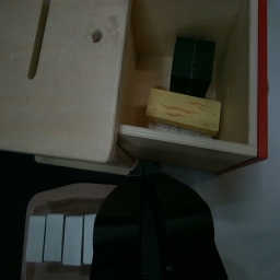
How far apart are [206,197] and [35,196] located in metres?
0.230

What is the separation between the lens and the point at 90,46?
14.0cm

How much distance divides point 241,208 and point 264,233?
29 millimetres

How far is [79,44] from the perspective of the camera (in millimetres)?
142

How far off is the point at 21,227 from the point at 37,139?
0.165m

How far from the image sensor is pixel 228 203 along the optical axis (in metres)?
0.197

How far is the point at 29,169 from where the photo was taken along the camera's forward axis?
0.255 m

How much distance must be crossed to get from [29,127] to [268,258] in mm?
254

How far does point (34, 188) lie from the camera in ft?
0.814

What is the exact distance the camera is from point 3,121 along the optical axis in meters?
0.144

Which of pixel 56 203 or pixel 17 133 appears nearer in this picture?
pixel 17 133

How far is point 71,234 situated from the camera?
18.9 centimetres

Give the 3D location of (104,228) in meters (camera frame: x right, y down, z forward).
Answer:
(-0.015, 0.027, 0.071)

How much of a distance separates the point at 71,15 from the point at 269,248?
10.40 inches

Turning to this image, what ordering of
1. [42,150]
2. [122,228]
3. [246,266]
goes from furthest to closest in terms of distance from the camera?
1. [246,266]
2. [42,150]
3. [122,228]

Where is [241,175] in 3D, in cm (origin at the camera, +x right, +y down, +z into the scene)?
(11.8, 3.0, 20.0)

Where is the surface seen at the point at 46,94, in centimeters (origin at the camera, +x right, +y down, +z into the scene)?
(-7.8, -2.9, 14.1)

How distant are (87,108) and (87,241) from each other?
11.4 centimetres

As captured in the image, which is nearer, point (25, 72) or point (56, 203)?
point (25, 72)

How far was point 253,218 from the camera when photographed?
19.1 centimetres

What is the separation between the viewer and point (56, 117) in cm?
13.6

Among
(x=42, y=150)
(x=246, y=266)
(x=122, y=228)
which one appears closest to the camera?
(x=122, y=228)

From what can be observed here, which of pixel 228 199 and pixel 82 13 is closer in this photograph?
pixel 82 13
